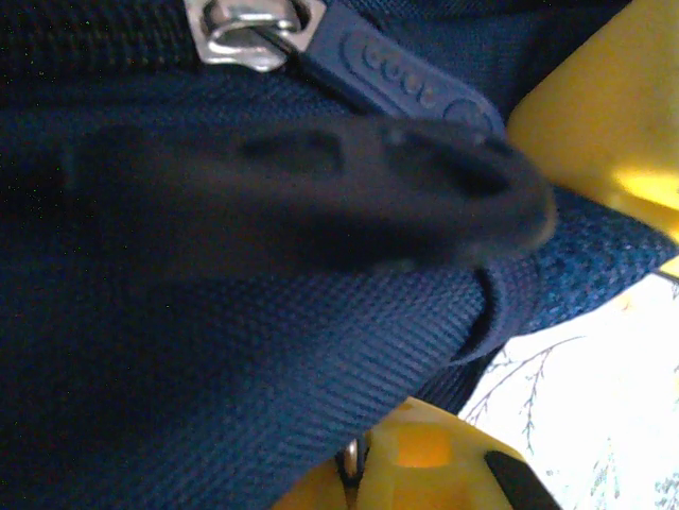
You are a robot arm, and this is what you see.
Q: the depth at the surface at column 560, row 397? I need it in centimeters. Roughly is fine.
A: 16
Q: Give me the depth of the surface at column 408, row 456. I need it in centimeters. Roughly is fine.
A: 7
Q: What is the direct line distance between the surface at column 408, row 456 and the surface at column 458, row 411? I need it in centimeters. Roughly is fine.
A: 8
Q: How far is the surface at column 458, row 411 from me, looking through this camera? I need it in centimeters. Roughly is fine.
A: 15
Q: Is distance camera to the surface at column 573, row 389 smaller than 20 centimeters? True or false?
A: true
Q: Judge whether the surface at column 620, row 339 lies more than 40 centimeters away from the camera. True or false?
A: false
